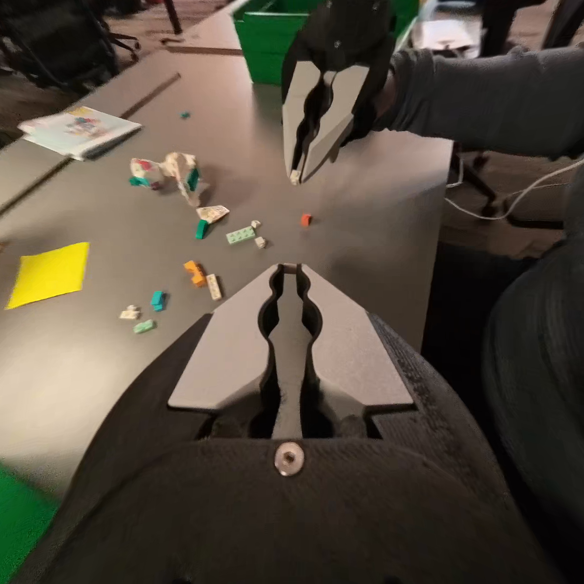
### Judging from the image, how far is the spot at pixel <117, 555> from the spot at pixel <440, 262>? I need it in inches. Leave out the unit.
17.0

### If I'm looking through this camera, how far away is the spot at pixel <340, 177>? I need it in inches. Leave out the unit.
13.4

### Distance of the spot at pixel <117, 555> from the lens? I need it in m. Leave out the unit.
0.039

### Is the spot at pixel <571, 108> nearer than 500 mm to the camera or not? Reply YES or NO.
YES

